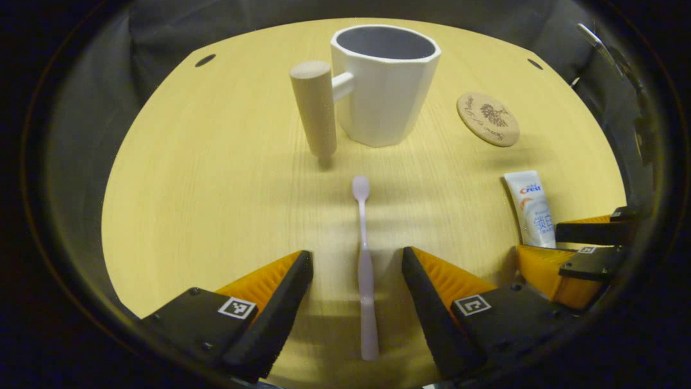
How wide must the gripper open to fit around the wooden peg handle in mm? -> Maybe 22 mm.
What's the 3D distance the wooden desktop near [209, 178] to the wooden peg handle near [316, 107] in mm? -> That's roughly 170 mm.
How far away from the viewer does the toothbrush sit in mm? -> Depth: 151 mm.
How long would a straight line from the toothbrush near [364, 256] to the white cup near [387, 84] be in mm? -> roughly 147 mm
